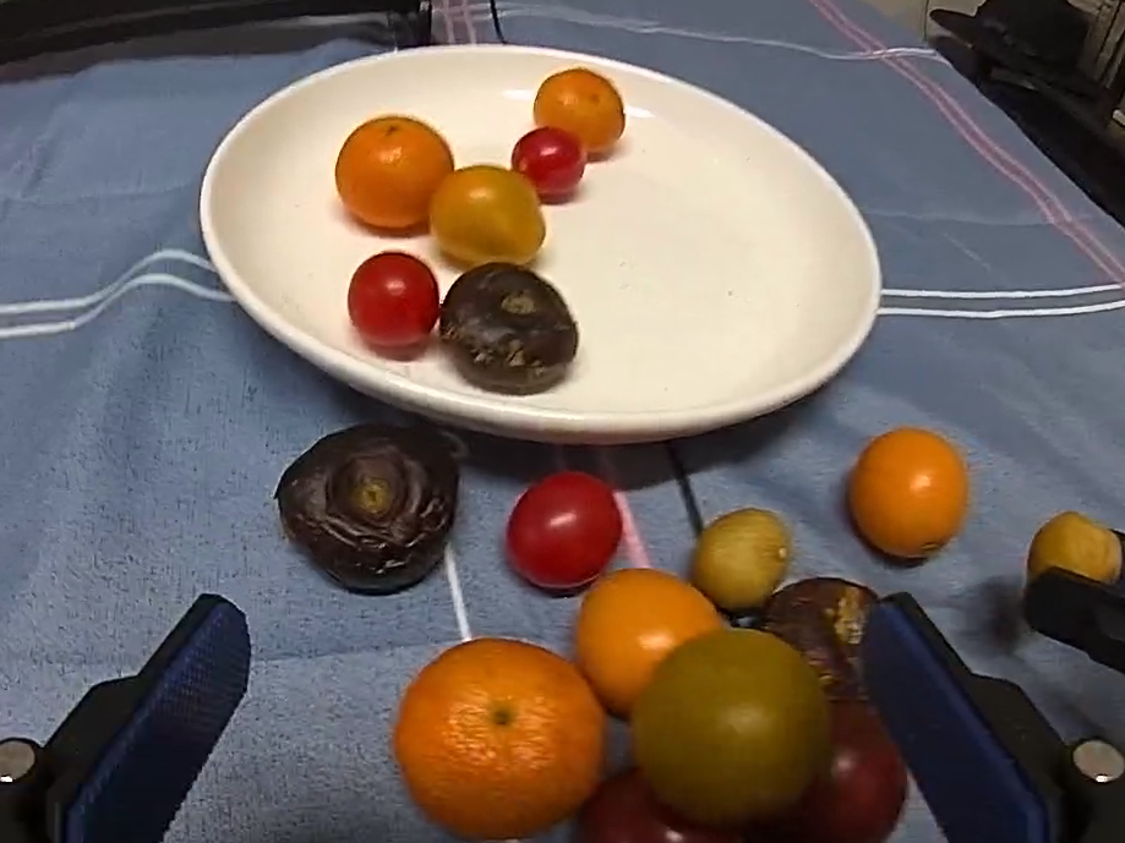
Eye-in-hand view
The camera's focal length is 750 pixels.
Question: If the red tomato located at (567, 514) were nudged slightly leftward in the image, would it get farther sideways from the dark wrinkled fruit located at (370, 497)?
Answer: no

Question: If a zoomed-in crop is centered on the red tomato located at (567, 514) and I want it on the dark wrinkled fruit located at (370, 497) instead, which way do I slide the crop, left or right?
Answer: left

